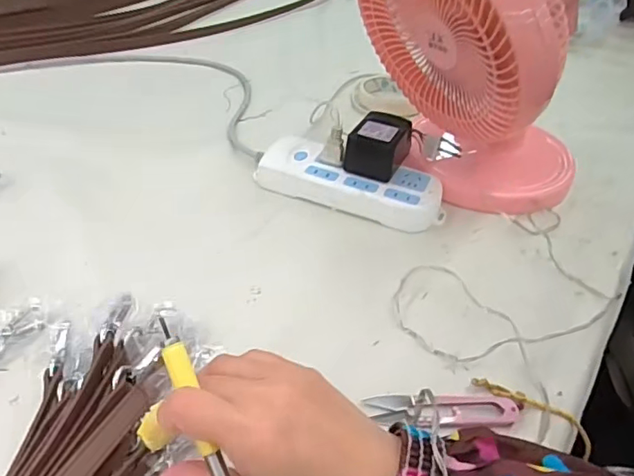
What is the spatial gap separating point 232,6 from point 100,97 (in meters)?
0.381

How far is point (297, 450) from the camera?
9.97 inches

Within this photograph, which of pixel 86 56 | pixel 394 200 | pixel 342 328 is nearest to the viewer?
pixel 342 328

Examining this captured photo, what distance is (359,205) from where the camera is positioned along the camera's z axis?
0.536 m

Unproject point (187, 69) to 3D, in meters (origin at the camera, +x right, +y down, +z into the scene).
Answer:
(-0.184, -0.240, 0.779)

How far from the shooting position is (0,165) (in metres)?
0.559

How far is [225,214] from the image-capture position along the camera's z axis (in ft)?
1.784

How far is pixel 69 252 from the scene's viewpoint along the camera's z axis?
0.486 m

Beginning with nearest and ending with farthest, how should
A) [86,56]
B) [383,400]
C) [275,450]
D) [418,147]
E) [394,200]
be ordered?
[275,450], [383,400], [394,200], [418,147], [86,56]

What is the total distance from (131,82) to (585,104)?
0.647 m

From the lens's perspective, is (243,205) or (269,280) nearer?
(269,280)

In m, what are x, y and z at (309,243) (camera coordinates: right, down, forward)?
(-0.007, 0.005, 0.510)

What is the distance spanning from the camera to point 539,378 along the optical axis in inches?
15.58

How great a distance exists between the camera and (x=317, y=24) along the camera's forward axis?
3.095 feet

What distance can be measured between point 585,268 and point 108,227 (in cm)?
44.4

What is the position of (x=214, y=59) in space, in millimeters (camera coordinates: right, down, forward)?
(-150, -263, 805)

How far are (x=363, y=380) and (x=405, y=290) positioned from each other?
0.299ft

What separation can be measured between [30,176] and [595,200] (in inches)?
23.09

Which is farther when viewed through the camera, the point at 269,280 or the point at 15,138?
the point at 15,138

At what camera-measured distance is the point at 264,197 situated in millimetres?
559

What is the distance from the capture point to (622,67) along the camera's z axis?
0.906m

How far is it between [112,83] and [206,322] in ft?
1.426
